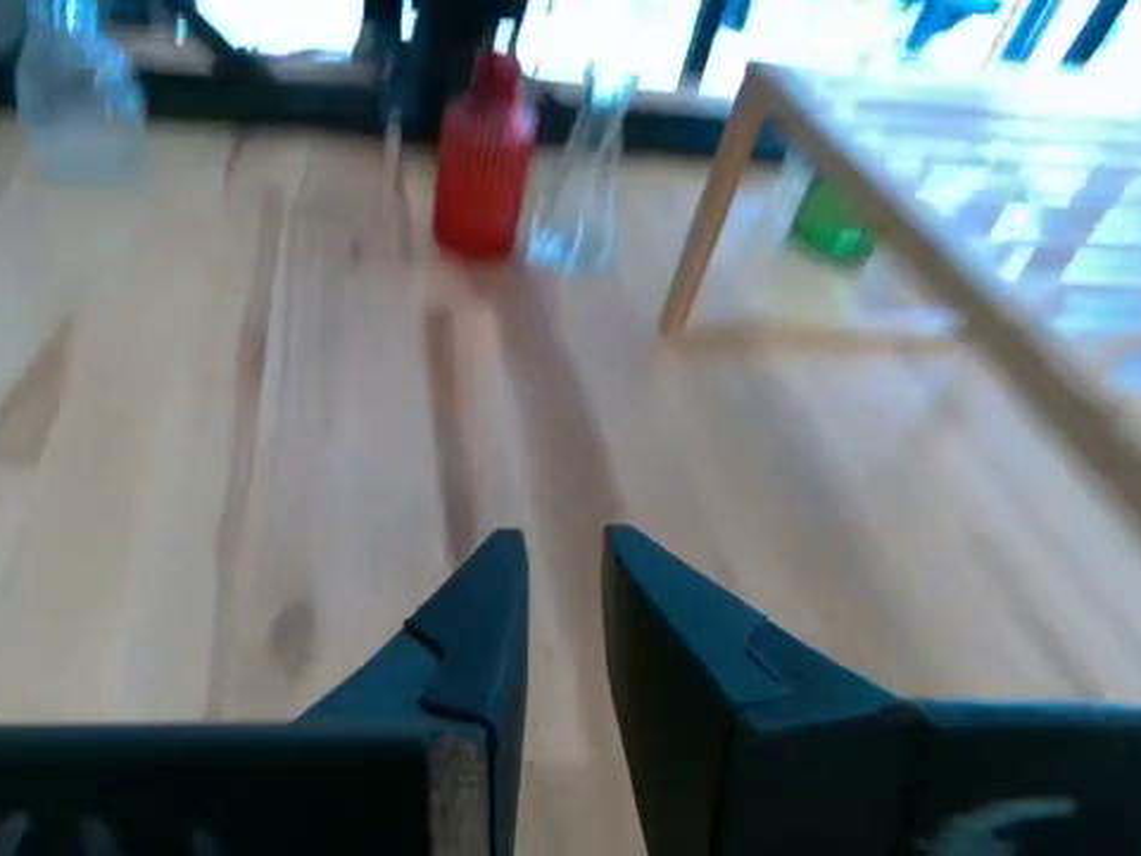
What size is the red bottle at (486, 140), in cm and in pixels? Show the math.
Actual span: about 12.3 cm
Endpoints: (474, 258), (496, 55)
Apparent span = sqrt((496 - 474)^2 + (258 - 55)^2) = 204 px
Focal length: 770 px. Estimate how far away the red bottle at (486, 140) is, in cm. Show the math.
Depth = focal length * actual span / apparent span = 770 * 12.3 / 204 = 46.4 cm
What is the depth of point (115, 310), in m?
0.43
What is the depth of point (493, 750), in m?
0.06
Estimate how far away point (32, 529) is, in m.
0.32
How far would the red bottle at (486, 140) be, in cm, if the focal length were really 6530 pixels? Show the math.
Depth = focal length * actual span / apparent span = 6530 * 12.3 / 204 = 393.7 cm
